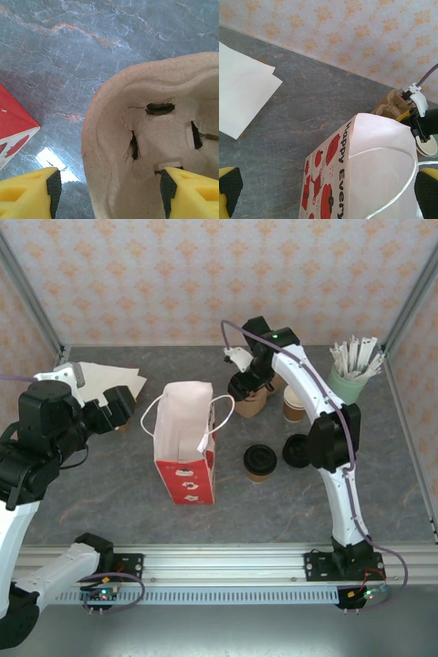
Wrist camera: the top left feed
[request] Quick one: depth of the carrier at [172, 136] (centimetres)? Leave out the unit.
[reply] 13.0
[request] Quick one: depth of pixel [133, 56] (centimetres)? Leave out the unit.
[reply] 20.9
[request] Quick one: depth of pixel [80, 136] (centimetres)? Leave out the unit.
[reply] 22.8
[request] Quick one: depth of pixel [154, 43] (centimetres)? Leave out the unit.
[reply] 20.4
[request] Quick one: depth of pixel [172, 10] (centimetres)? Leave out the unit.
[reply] 19.8
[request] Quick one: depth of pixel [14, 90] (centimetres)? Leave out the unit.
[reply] 23.3
